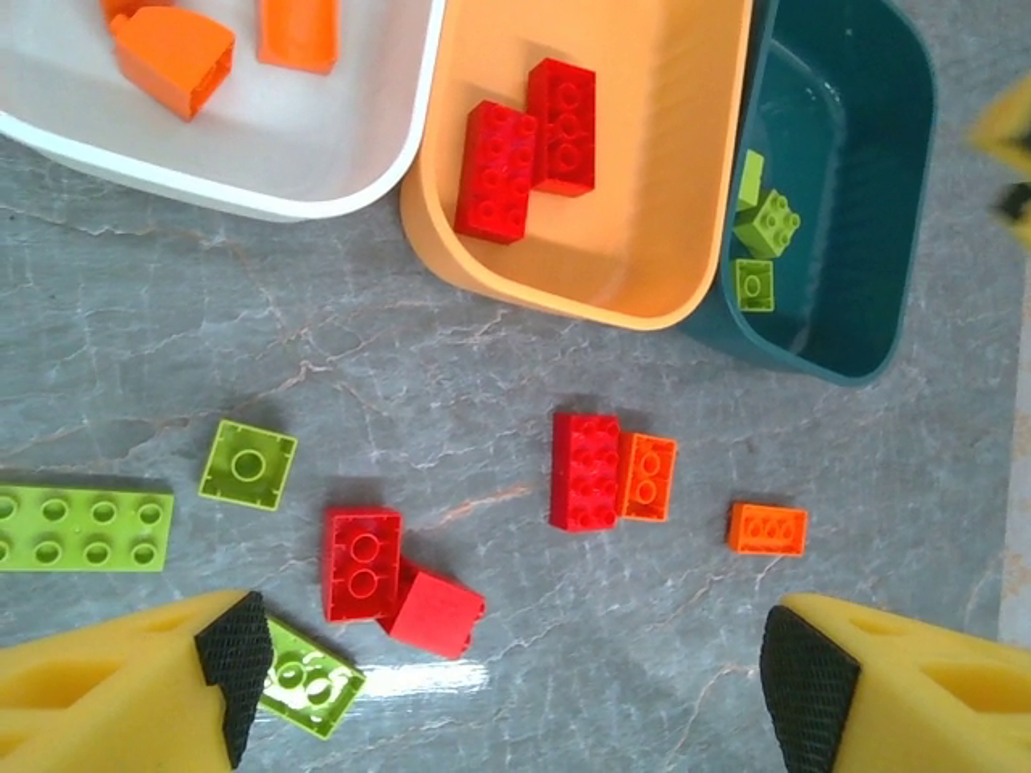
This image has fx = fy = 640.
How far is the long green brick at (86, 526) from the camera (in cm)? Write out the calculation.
Real size ≈ 3.1 cm
Endpoints: (86, 490), (86, 570)
Size in the image = 570 - 490 = 80 px
Distance = focal length × real size / size in the image = 640 × 3.1 / 80 = 24.8 cm
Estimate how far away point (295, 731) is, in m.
0.292
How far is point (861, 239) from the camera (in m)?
0.440
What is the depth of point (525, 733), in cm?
35.0
